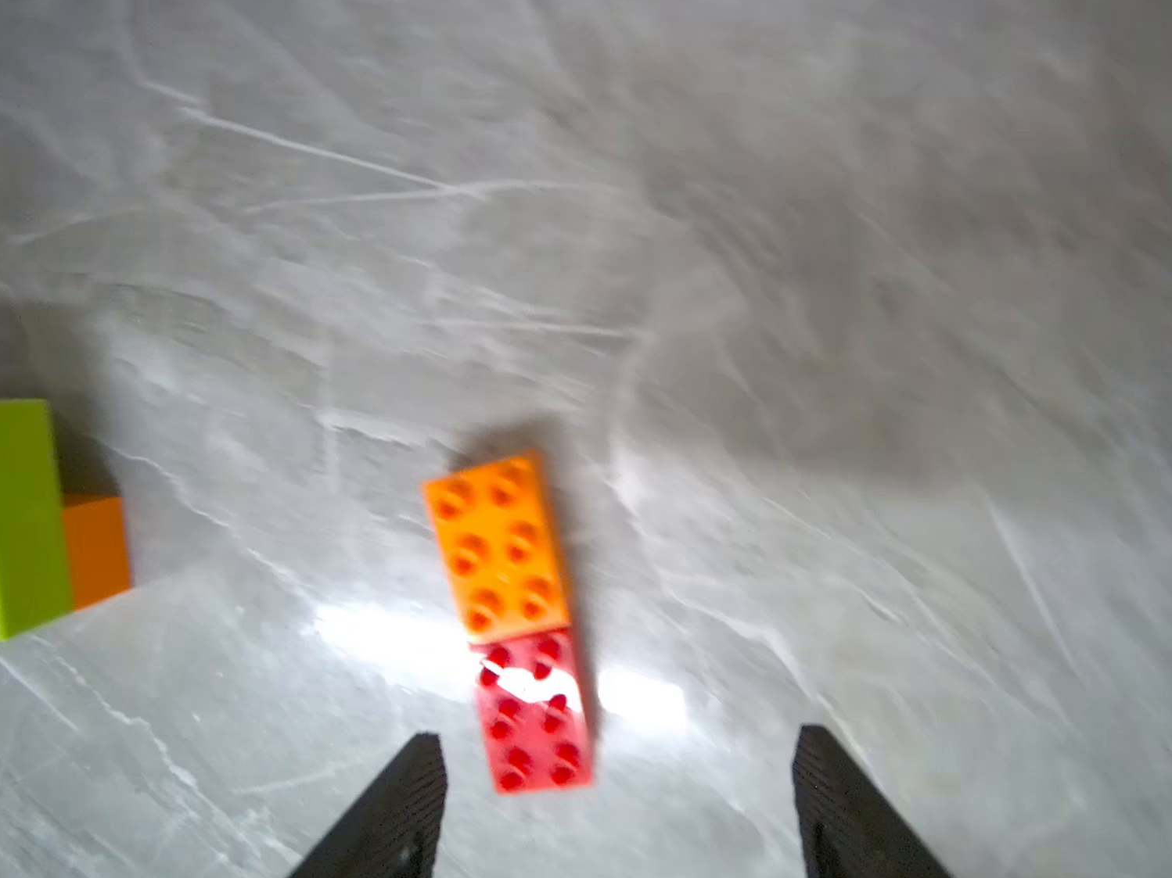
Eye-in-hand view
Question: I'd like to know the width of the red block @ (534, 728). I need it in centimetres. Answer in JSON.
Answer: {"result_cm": 3.1}

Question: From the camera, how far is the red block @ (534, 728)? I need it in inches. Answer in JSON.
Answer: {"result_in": 6.4}

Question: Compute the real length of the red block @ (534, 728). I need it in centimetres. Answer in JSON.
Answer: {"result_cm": 4.7}

